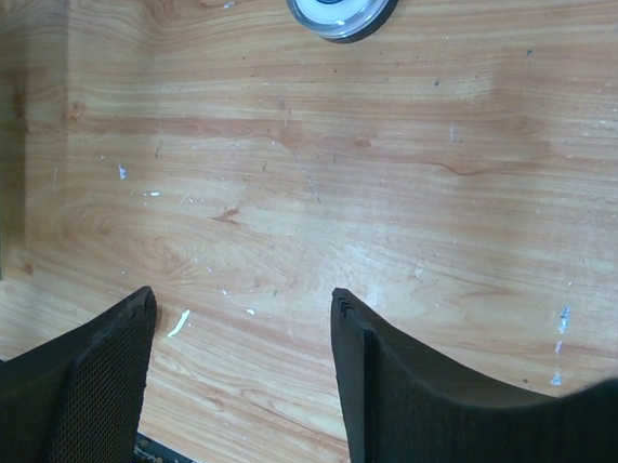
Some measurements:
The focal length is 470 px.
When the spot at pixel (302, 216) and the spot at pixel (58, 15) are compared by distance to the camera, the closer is the spot at pixel (302, 216).
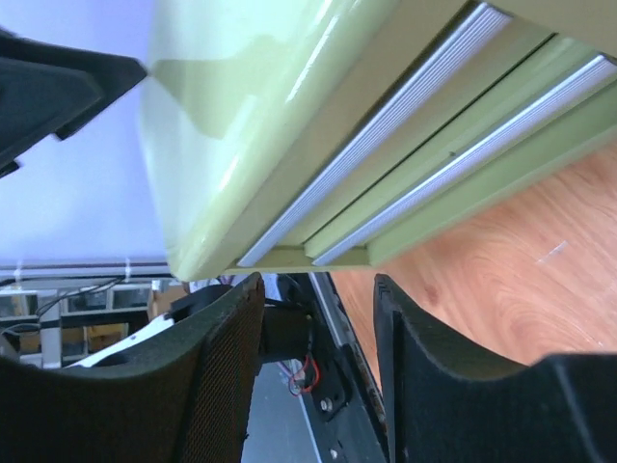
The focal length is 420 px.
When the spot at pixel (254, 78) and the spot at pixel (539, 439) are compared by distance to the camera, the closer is the spot at pixel (539, 439).
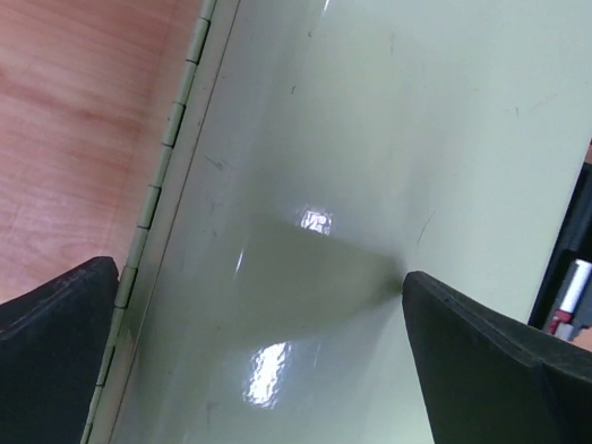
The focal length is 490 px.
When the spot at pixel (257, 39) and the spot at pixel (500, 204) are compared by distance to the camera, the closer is the spot at pixel (257, 39).
